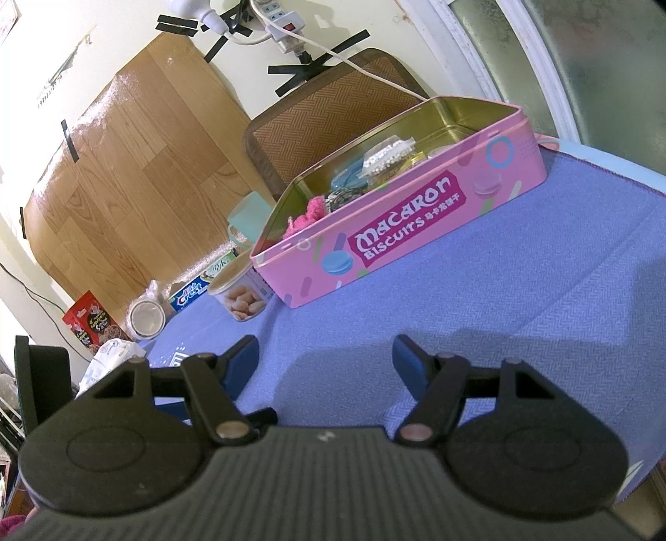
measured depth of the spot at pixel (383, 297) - 9.5 in
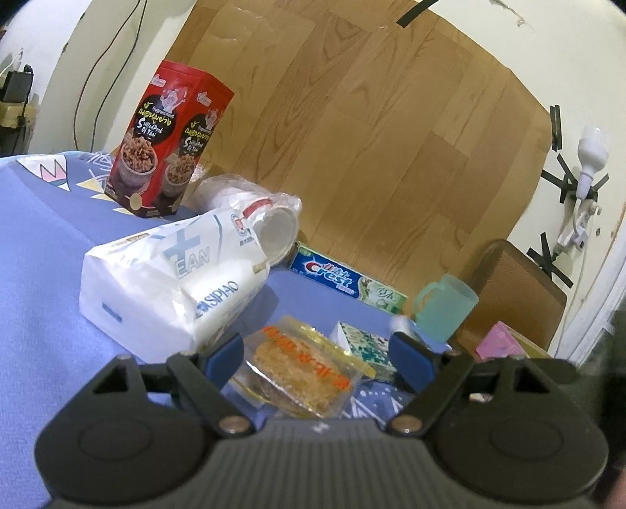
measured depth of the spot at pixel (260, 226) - 12.1 in
